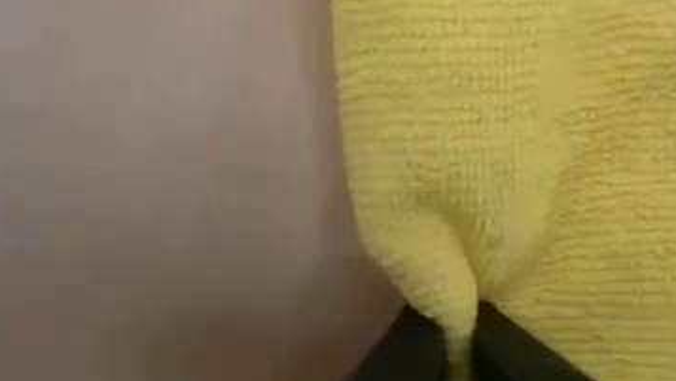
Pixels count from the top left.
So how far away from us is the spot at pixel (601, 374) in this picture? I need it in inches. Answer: It's about 3.9 inches away.
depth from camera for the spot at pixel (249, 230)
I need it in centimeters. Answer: It's 9.2 centimeters away.
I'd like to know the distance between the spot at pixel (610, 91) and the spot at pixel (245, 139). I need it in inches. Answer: My estimate is 2.4 inches.
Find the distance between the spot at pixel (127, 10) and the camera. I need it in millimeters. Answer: Around 88 millimeters.
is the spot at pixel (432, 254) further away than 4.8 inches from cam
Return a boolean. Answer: false
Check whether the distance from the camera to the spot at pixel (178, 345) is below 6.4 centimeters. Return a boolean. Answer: false
